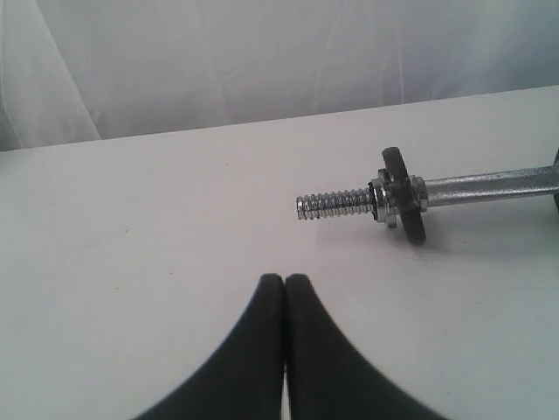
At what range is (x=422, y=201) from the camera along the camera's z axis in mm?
374

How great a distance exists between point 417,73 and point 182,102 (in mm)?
418

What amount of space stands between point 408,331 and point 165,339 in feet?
0.605

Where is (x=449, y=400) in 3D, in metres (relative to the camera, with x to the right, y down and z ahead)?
(0.103, 0.126, 0.261)

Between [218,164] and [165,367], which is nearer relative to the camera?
[165,367]

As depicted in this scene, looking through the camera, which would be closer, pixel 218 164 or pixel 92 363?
pixel 92 363

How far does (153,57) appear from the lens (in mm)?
748

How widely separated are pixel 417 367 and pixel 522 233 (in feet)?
0.612

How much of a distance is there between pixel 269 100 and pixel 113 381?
22.32 inches

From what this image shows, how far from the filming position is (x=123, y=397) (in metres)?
0.297

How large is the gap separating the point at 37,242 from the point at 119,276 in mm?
149

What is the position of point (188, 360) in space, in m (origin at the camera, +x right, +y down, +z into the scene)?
(-0.066, 0.124, 0.317)

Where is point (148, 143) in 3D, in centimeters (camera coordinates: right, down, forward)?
(-22.3, -8.2, 74.2)

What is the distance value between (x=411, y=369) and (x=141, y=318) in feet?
0.715

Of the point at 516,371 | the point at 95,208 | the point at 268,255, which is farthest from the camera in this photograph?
the point at 95,208

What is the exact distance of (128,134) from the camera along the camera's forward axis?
2.745 ft

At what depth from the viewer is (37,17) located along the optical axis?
2.372ft

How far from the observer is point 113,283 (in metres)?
0.413

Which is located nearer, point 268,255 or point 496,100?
point 268,255

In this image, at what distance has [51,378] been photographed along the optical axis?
321 mm

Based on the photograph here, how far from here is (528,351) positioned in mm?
283

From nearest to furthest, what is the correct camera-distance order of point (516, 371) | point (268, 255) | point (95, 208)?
point (516, 371) → point (268, 255) → point (95, 208)

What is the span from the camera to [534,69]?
0.725 metres
